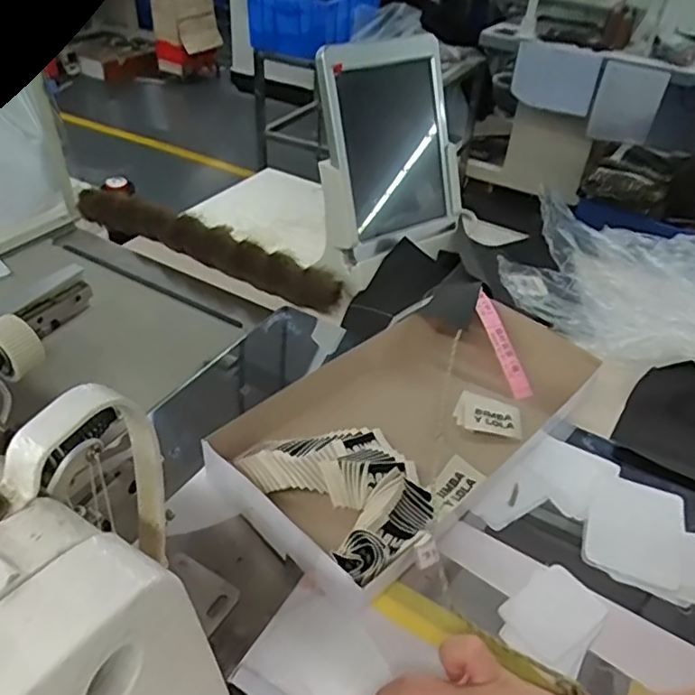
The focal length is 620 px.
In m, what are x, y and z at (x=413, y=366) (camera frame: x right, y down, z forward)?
(0.058, 0.017, 0.543)

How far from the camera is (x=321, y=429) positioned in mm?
486

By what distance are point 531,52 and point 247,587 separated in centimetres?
198.3

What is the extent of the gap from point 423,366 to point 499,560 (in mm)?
185

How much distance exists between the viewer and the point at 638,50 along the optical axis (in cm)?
176.9

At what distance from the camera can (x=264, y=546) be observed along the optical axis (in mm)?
413

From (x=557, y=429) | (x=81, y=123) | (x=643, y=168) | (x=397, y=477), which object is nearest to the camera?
(x=397, y=477)

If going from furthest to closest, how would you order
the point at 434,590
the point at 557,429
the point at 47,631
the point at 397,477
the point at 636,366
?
the point at 636,366 > the point at 557,429 > the point at 397,477 > the point at 434,590 > the point at 47,631

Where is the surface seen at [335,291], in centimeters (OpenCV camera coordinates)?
(-1.3, -5.7, 64.0)

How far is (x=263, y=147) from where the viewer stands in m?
2.570

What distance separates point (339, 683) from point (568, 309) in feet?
1.322

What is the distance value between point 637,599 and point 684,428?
0.211m

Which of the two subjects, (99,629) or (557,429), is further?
(557,429)

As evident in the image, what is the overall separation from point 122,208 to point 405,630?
57.9cm

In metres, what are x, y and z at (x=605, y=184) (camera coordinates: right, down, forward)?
(0.815, -0.515, 1.967)

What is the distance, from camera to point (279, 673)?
35.4 cm

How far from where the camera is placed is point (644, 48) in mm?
1725

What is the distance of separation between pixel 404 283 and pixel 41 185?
57.1 centimetres

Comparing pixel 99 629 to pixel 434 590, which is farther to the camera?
pixel 434 590

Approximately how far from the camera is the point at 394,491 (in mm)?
433

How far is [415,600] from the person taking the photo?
1.294ft

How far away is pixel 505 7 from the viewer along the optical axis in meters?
2.134

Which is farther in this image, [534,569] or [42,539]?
[534,569]
